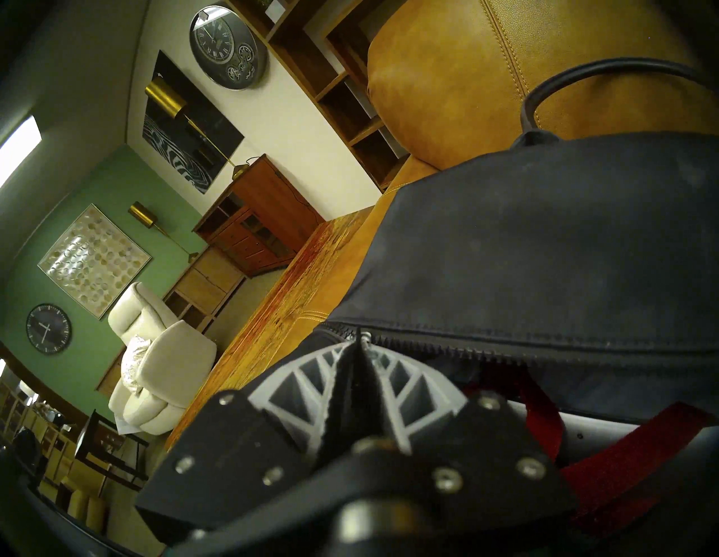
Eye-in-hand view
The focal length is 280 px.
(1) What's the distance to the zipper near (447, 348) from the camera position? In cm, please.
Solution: I'd estimate 9.7 cm.
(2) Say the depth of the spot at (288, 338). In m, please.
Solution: 0.391 m or so.
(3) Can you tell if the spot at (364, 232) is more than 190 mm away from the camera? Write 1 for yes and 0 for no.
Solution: 1
